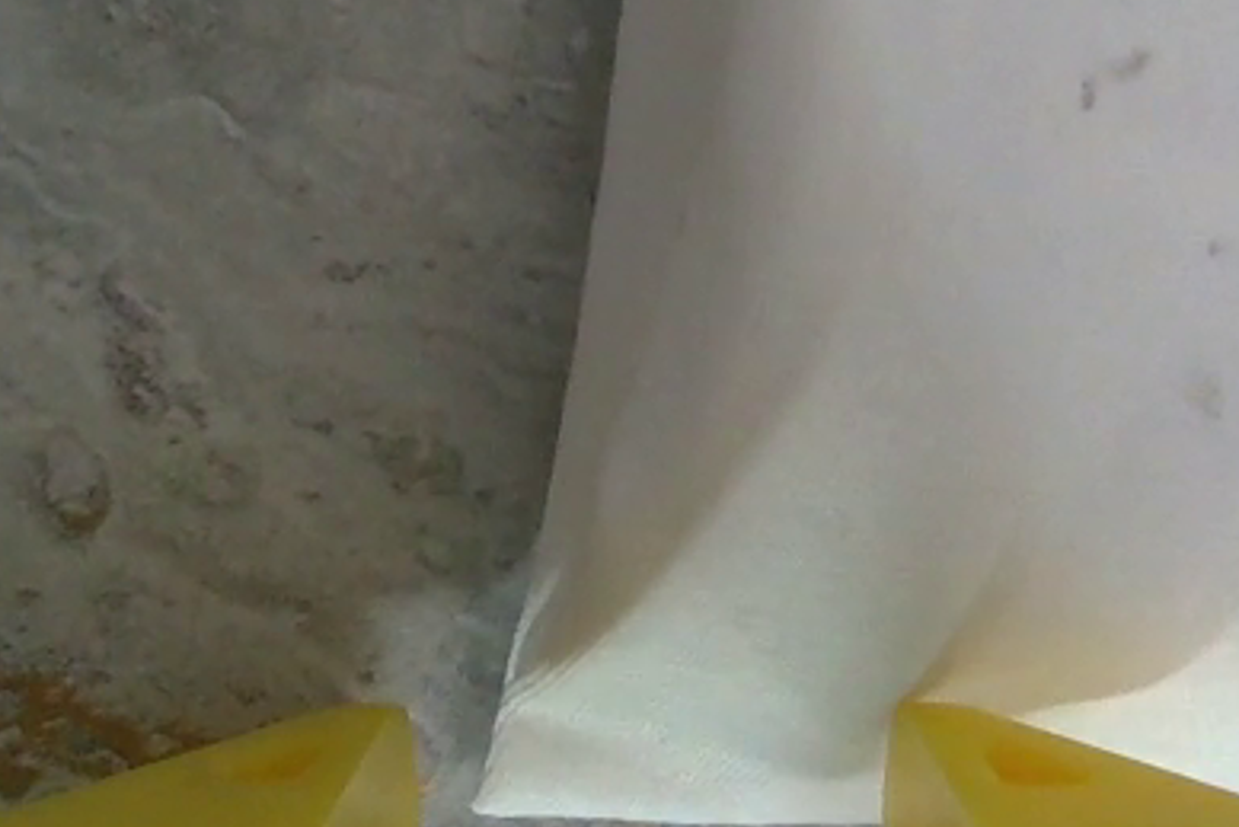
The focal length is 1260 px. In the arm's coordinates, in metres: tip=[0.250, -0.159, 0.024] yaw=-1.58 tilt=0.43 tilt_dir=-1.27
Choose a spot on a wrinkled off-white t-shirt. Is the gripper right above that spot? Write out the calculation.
Wrinkled off-white t-shirt: pixel (1109, 317)
Where the gripper would land: (607, 709)
Offset right in the image ≈ 0.045 m
Offset up in the image ≈ 0.028 m
Image right, in the arm's axes = (cos(yaw), sin(yaw)) = (cos(-1.58), sin(-1.58)) = (-0.009, -1.000)
Image up, in the arm's axes = (-sin(yaw), cos(yaw)) = (1.000, -0.009)
Move = offset right × image right + offset up × image up = 0.045 × (-0.009, -1.000) + 0.028 × (1.000, -0.009) = (0.028, -0.045) m
Goal = tip + move = (0.250, -0.159) + (0.028, -0.045) = (0.278, -0.204) m
Length of the move = √(0.028² + (-0.045)²) = 0.053 m
Lined up (within 0.02 m)? 0.053 ≥ 0.02, so no
